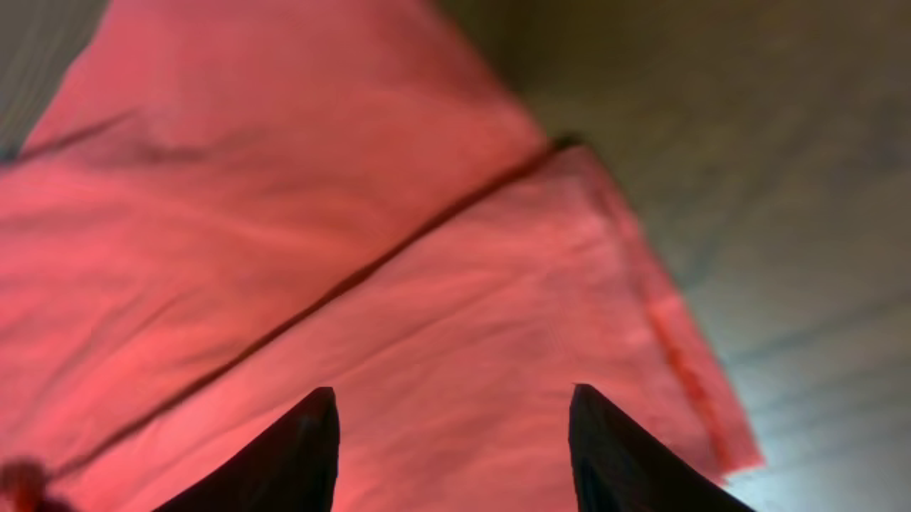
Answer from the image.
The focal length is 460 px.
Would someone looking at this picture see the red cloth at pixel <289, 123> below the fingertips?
No.
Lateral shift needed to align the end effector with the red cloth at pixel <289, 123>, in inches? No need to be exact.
From here, 3 inches to the left.
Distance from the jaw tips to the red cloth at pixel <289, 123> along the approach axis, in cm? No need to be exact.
About 15 centimetres.
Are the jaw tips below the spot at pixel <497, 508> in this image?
No.
